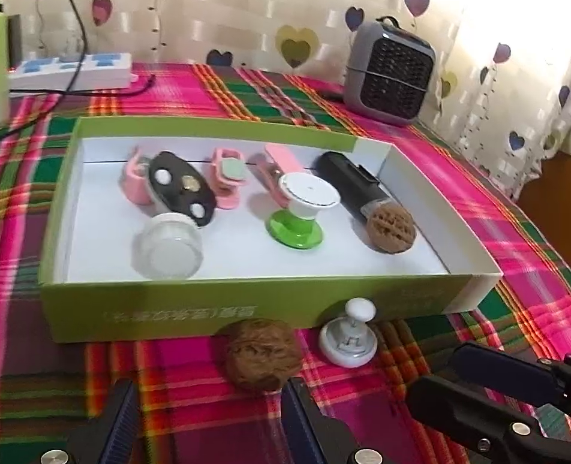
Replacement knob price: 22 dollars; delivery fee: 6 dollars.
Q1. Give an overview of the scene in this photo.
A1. A shallow open box holding several small objects sits on a table with a plaid cloth. A brown wrinkled ball-like item and a small shiny knob lie in front of it, with black gripper parts at the bottom of the view. Behind it are a dark box-shaped device and a pale curtain with heart shapes.

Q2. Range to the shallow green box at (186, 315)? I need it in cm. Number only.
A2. 13.1

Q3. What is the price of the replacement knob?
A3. The replacement knob costs 22 dollars.

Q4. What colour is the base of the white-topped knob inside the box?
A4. Bright green

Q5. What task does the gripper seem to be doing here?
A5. It seems to be picking up small objects and sorting them into or out of the box.

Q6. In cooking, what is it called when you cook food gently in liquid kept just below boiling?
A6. Simmering

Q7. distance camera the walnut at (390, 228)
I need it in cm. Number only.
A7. 21.8

